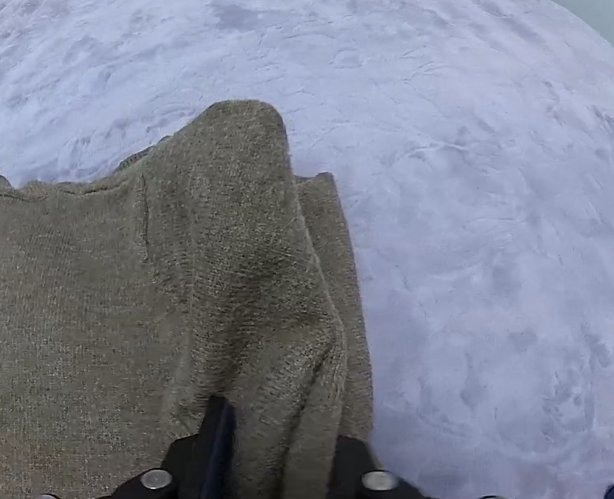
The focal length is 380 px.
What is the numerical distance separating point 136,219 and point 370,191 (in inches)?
4.63

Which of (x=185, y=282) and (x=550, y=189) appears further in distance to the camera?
(x=550, y=189)

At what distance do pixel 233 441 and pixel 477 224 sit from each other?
163 mm

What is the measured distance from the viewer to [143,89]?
24.1 cm

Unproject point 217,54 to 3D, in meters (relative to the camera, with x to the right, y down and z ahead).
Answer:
(-0.063, -0.152, 0.255)

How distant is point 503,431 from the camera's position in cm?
13.3

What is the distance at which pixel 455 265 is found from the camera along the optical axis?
0.177 m

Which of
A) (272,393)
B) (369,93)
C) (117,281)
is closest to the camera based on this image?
(272,393)

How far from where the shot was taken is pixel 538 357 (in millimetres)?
152

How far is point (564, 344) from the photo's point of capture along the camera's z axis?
15.6 cm

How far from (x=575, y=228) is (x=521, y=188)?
0.044m

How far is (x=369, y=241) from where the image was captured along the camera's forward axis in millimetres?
182

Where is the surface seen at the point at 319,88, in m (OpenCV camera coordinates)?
(0.010, -0.108, 0.237)

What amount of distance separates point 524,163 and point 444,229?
96mm

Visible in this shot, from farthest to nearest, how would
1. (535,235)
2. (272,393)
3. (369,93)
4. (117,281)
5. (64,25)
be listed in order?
(64,25) → (369,93) → (535,235) → (117,281) → (272,393)

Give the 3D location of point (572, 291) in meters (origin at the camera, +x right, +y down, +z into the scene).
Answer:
(0.150, 0.016, 0.173)

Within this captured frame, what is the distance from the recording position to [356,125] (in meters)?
0.222

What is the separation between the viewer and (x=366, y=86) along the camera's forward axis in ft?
0.792

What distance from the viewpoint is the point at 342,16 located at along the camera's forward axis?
28.4cm

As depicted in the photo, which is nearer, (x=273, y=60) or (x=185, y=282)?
(x=185, y=282)

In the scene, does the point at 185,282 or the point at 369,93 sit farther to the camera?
the point at 369,93

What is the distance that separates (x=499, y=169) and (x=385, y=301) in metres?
0.125

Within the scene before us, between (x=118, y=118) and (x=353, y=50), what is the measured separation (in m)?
0.178
